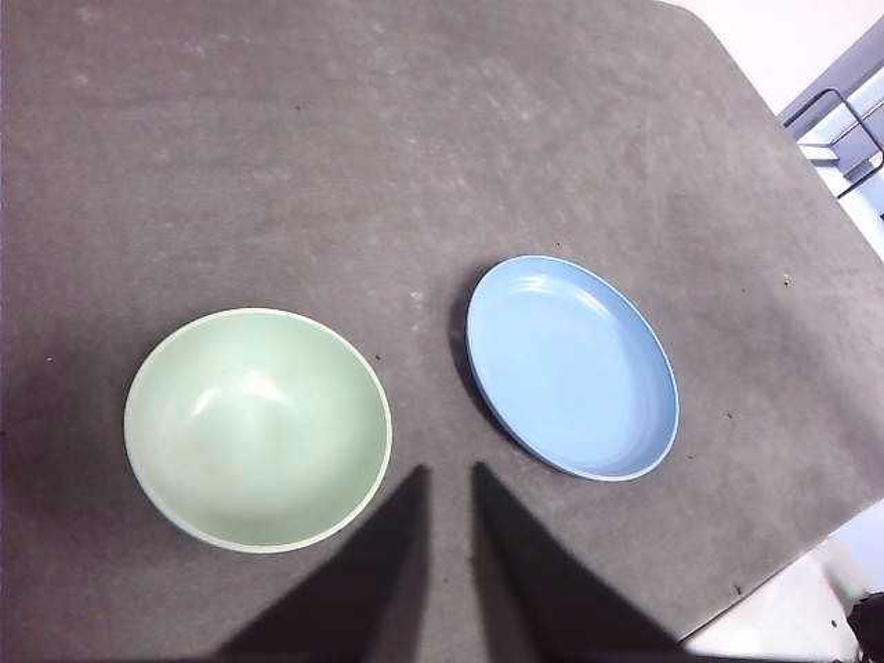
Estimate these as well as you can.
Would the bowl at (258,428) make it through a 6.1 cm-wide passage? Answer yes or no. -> No
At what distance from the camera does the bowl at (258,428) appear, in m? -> 0.372 m
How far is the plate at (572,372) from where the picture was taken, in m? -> 0.519 m
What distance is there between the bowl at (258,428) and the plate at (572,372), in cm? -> 26.1 cm
